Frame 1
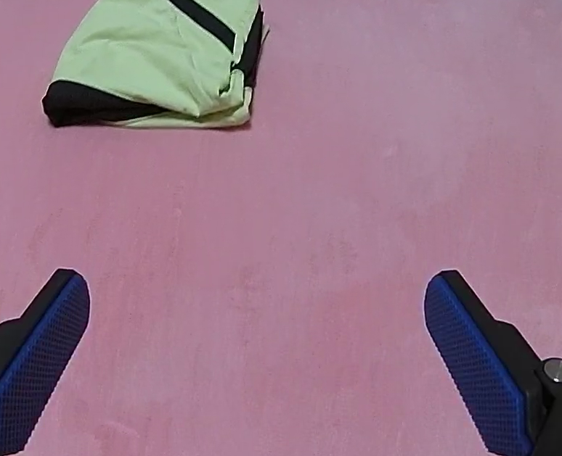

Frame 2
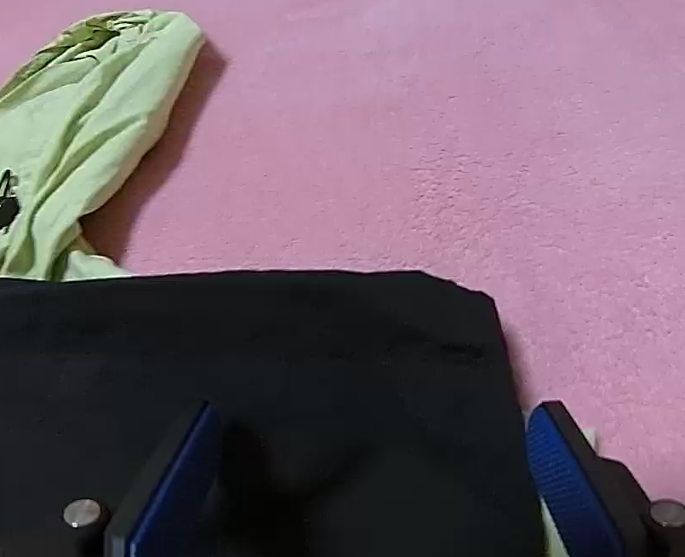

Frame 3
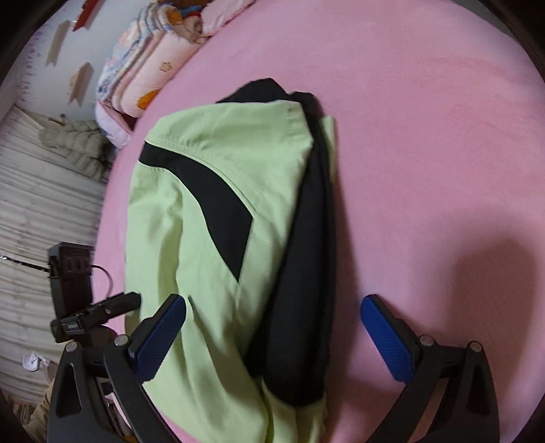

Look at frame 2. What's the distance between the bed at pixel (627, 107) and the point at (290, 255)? 16.5 centimetres
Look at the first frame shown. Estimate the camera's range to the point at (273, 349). 37.4 centimetres
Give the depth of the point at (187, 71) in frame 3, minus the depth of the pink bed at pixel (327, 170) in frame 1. 10.7 centimetres
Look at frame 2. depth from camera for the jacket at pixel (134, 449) 16.0 centimetres
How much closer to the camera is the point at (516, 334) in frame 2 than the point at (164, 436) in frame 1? 16.8 centimetres
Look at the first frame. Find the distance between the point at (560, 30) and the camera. 72.5 centimetres
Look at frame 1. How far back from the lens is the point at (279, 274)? 41.8 centimetres
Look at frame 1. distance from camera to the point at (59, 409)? 32.6 centimetres
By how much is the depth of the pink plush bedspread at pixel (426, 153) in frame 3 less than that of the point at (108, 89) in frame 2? 17.8 centimetres
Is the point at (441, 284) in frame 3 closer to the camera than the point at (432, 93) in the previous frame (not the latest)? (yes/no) Yes
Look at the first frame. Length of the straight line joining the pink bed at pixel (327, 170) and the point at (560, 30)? 66.3 centimetres
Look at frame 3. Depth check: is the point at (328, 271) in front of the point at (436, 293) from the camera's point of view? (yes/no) No
